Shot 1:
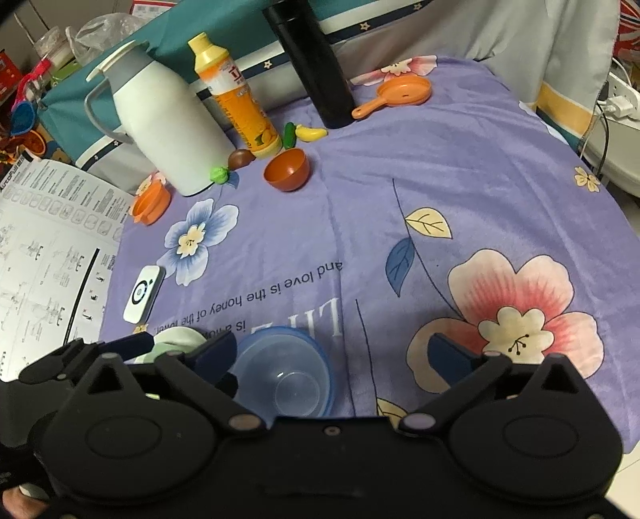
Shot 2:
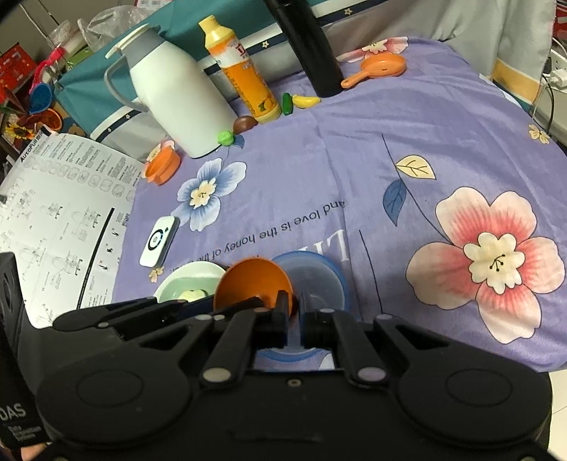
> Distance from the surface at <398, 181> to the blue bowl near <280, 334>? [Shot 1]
roughly 8.5 inches
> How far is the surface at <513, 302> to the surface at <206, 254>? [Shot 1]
Approximately 15.1 inches.
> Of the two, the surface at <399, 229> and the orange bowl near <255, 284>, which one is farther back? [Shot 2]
I think the surface at <399, 229>.
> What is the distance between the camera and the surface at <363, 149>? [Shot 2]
Roughly 13.3 inches from the viewpoint.
